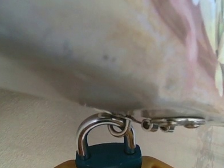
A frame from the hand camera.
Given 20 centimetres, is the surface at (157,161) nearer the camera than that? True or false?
true
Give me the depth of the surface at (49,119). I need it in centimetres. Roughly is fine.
around 13 centimetres
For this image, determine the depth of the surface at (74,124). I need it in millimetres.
around 150 millimetres
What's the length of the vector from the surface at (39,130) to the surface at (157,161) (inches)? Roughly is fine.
around 3 inches
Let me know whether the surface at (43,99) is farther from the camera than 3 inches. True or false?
true
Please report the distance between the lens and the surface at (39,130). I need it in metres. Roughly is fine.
around 0.13 metres
